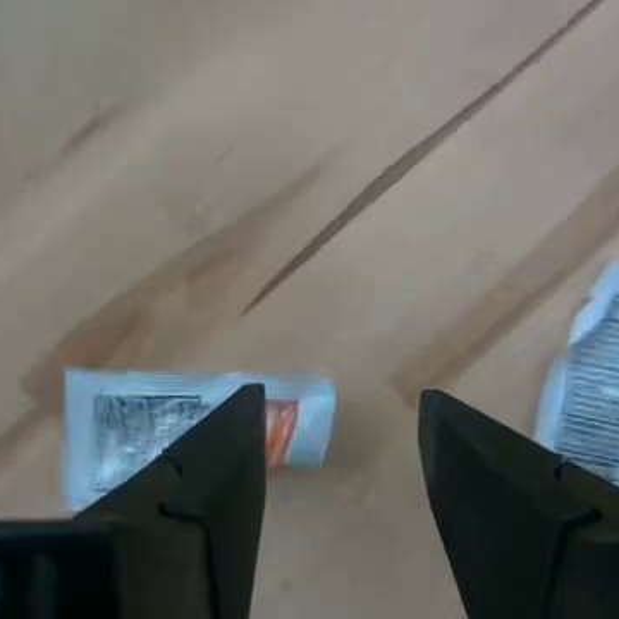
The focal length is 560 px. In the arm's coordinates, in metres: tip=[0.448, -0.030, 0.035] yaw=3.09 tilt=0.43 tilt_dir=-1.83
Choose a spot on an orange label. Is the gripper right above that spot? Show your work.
Orange label: pixel (282, 410)
Spot straight below the gripper: (333, 403)
Gap right in the picture ~ -0.012 m
Gap up in the picture ~ -0.002 m
Picture right, in the arm's axes = (cos(yaw), sin(yaw)) = (cos(3.09), sin(3.09)) = (-0.999, 0.052)
Picture up, in the arm's axes = (-sin(yaw), cos(yaw)) = (-0.052, -0.999)
Move = gap right * picture right + gap up * picture up = -0.012 * (-0.999, 0.052) + (-0.002) * (-0.052, -0.999) = (0.012, 0.001) m
New position = tip + move = (0.448, -0.030) + (0.012, 0.001) = (0.460, -0.029) m
Length of the move = sqrt(0.012**2 + 0.001**2) = 0.012 m
Lined up (within 0.02 m)? 0.012 < 0.02, so yes
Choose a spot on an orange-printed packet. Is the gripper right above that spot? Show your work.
Orange-printed packet: pixel (133, 410)
Spot straight below the gripper: (333, 403)
Gap right in the picture ~ -0.046 m
Gap up in the picture ~ -0.001 m
Picture right, in the arm's axes = (cos(yaw), sin(yaw)) = (cos(3.09), sin(3.09)) = (-0.999, 0.052)
Picture up, in the arm's axes = (-sin(yaw), cos(yaw)) = (-0.052, -0.999)
Move = gap right * picture right + gap up * picture up = -0.046 * (-0.999, 0.052) + (-0.001) * (-0.052, -0.999) = (0.046, -0.001) m
New position = tip + move = (0.448, -0.030) + (0.046, -0.001) = (0.494, -0.031) m
Length of the move = sqrt(0.046**2 + (-0.001)**2) = 0.046 m
Lined up (within 0.02 m)? 0.046 >= 0.02, so no
